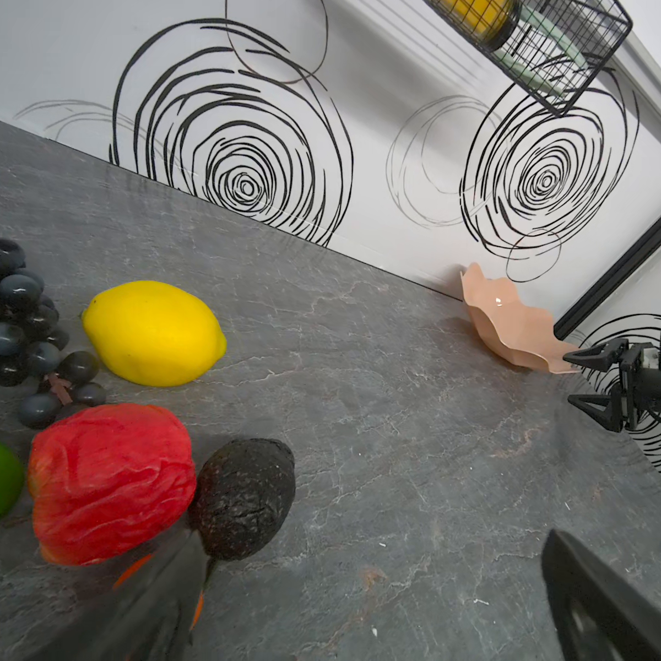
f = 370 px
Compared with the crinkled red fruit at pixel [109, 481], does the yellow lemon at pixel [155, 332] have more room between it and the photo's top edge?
no
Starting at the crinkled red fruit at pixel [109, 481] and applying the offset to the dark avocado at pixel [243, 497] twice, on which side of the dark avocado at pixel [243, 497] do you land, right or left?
right
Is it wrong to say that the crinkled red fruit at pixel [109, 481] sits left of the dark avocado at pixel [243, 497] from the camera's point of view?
no
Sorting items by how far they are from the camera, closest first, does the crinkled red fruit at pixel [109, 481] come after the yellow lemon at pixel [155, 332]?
no
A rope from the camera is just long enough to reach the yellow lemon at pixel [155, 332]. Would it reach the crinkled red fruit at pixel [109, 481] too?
yes
